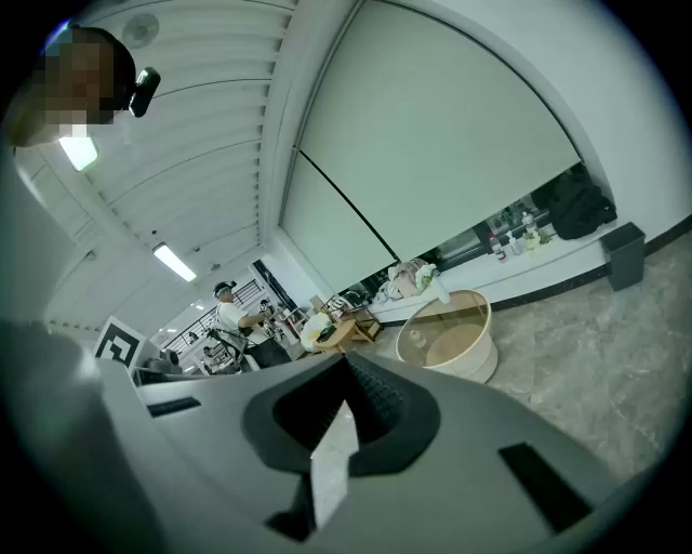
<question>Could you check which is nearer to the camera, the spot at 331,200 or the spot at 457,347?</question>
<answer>spot at 457,347</answer>
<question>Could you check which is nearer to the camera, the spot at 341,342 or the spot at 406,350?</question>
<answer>spot at 406,350</answer>
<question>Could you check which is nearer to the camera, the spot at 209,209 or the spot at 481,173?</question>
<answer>spot at 481,173</answer>
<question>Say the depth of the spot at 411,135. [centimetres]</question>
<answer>96.2</answer>
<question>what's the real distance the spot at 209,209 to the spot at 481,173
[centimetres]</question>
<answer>310.7</answer>
